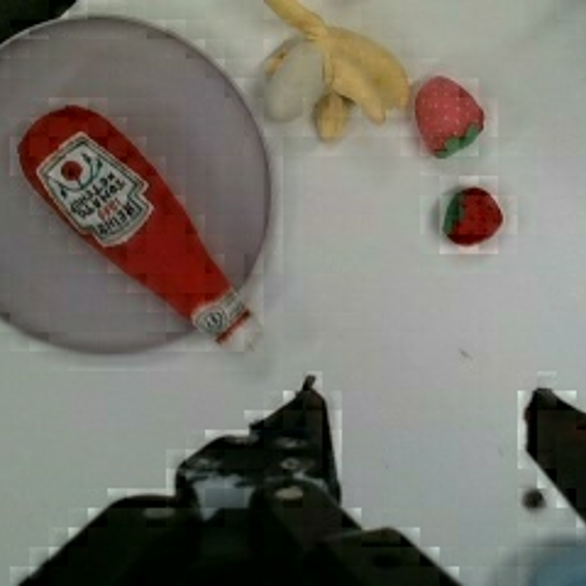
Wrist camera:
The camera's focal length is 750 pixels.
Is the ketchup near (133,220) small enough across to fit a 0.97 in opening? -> No
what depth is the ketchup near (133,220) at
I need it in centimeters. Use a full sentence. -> From the viewpoint of this photo, the ketchup near (133,220) is 49.5 cm away.
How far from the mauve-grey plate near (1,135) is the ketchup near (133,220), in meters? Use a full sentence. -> Measured point to point, the ketchup near (133,220) and the mauve-grey plate near (1,135) are 0.108 m apart.
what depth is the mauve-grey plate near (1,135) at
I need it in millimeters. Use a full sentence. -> Looking through the camera, the mauve-grey plate near (1,135) is about 505 mm away.
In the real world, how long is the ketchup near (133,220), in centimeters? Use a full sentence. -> Taking its longest dimension, the ketchup near (133,220) measures about 20.9 cm.
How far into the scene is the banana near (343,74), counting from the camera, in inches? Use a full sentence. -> The depth of the banana near (343,74) is 20.6 in.
